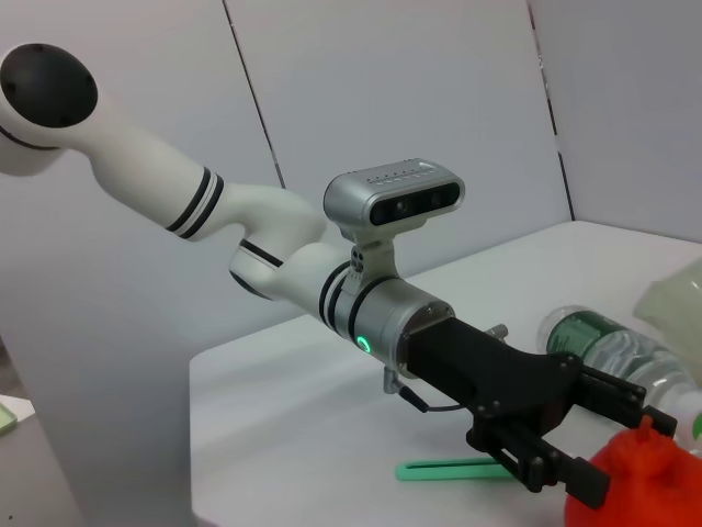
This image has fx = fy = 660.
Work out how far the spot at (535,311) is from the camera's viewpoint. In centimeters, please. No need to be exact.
72 cm
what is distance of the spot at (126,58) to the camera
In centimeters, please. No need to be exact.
83 cm
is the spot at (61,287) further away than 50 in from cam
no
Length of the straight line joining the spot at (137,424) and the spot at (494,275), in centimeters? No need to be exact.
53 cm
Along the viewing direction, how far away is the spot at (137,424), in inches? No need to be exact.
37 in
